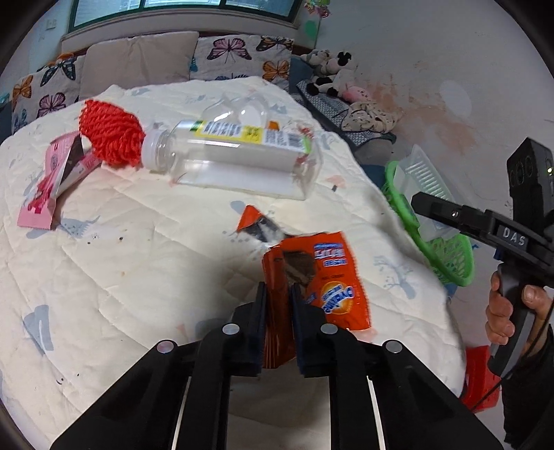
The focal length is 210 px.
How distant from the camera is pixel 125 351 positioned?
9.6 cm

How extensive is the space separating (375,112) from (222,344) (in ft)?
3.783

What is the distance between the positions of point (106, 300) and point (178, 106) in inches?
12.28

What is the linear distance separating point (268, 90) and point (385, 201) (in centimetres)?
37.3

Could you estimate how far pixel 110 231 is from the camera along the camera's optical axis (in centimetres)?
13.6

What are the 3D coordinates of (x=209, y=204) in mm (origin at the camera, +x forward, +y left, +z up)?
(180, 59, 27)

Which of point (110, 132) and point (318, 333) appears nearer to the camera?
point (318, 333)

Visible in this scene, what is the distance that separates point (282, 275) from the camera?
0.118m

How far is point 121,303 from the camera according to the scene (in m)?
0.112

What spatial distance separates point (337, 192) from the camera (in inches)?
9.54

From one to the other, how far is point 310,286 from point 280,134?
13.2 cm

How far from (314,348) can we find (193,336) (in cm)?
8.4

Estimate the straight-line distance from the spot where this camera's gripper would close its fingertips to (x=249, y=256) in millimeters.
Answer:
42

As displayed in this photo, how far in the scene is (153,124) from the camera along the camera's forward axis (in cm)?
23.3

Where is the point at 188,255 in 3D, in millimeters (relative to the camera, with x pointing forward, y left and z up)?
(148, 65, -15)

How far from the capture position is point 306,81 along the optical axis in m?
1.085

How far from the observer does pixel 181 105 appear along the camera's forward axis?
283mm

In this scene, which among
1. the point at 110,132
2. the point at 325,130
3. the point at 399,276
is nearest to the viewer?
the point at 110,132

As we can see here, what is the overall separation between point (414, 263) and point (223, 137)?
240 mm

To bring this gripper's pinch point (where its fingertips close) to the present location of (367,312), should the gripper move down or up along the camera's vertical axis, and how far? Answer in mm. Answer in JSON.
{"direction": "down", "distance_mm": 19}

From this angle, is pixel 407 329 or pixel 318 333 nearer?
pixel 318 333

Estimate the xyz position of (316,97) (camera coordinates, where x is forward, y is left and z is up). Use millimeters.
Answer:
(1066, -243, 824)

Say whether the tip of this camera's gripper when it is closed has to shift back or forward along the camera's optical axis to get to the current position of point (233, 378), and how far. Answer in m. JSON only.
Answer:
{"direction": "back", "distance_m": 0.022}

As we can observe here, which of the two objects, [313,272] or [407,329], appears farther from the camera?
[407,329]

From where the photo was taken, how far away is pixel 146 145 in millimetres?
153

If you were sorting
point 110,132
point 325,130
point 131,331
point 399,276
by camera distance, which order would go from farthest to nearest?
point 325,130, point 399,276, point 110,132, point 131,331

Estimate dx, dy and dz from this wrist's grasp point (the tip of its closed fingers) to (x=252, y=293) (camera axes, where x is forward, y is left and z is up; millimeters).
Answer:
(16, 16, -6)
